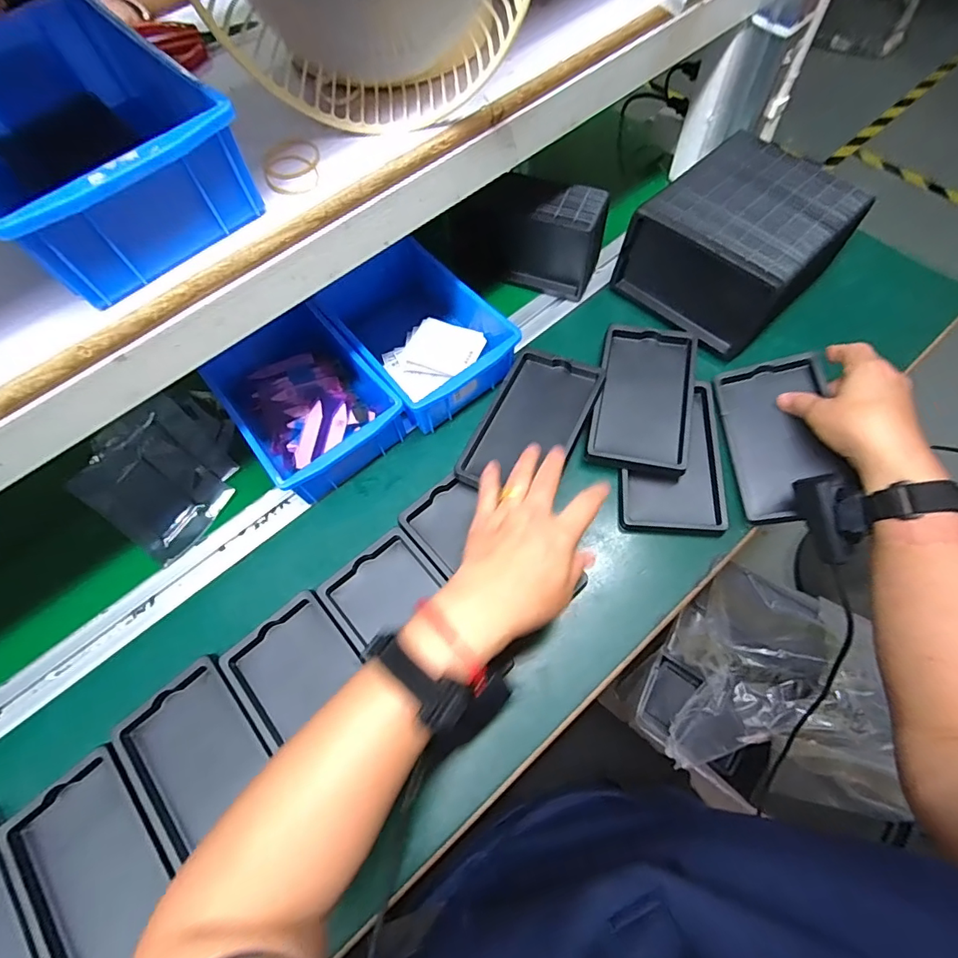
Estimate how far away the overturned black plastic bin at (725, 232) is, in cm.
52.7
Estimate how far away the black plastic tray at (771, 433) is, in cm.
45.9
